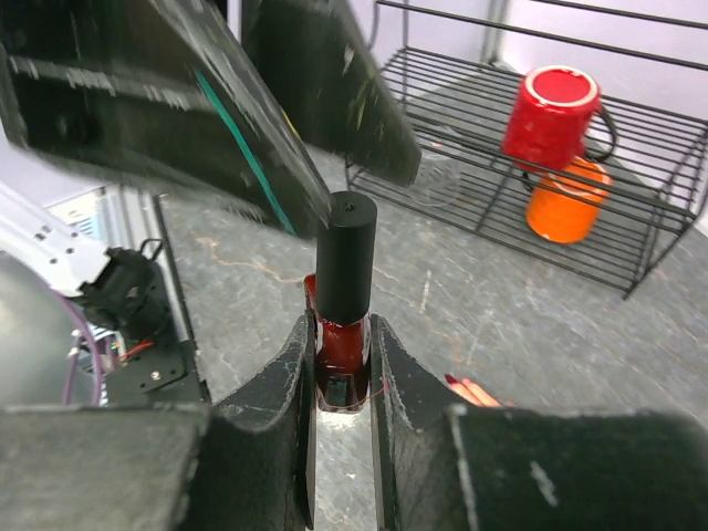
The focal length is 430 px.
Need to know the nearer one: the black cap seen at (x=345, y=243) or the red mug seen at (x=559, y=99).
the black cap
